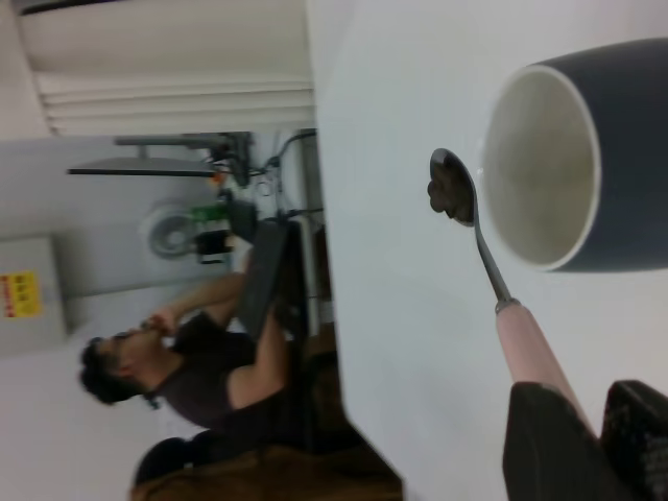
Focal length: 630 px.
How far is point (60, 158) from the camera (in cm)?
278.8
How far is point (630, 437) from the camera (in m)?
0.116
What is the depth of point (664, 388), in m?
0.317
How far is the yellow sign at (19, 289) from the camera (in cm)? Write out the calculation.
Physical size ≈ 20.1 cm
Endpoints: (17, 273), (25, 317)
Size in the image = √((25 − 17)² + (317 − 273)²) = 45 px
Distance from the camera = focal length × physical size / size in the image = 630 × 20.1 / 45 = 281.4 cm
